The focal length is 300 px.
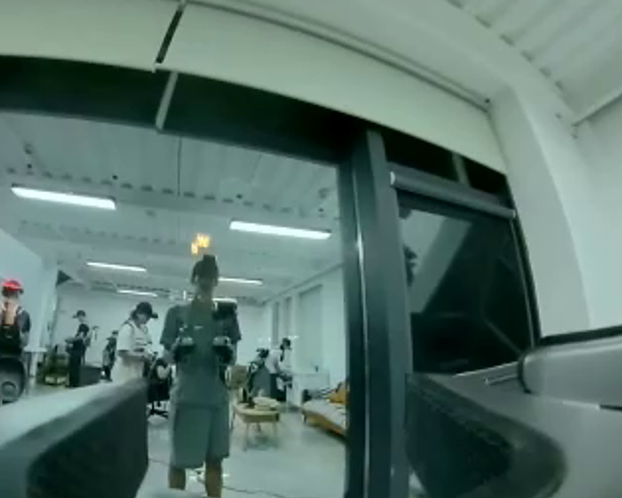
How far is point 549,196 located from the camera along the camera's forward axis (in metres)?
1.25

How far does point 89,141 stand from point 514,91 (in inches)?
125.76

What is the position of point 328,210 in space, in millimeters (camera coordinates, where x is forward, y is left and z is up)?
(3660, -224, 475)

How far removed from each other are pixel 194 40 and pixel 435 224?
115.6cm

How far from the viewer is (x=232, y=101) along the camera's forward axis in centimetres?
120.2

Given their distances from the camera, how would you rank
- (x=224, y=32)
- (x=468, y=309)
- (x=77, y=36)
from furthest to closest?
(x=468, y=309)
(x=224, y=32)
(x=77, y=36)

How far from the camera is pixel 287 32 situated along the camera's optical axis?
1.07 m

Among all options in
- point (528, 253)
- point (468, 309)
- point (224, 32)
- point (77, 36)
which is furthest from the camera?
point (528, 253)

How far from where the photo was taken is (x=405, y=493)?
74.1cm

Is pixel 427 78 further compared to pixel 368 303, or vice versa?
pixel 427 78

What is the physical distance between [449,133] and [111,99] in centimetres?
148.7

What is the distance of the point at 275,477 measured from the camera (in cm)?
241.7

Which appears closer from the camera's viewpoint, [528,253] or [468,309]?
[468,309]

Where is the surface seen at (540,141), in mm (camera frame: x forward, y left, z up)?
(1301, -1190, 536)

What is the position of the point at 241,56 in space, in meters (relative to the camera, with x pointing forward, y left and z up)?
(0.921, 0.234, 0.688)

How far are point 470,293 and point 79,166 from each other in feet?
11.26

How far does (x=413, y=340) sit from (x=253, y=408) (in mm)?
3218

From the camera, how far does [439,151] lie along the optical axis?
130.0cm

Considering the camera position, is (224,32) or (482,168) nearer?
(224,32)

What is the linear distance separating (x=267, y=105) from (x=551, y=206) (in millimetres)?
1430

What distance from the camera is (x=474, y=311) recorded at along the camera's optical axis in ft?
3.75

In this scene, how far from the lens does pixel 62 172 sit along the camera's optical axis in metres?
2.50

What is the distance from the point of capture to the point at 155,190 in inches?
118.78
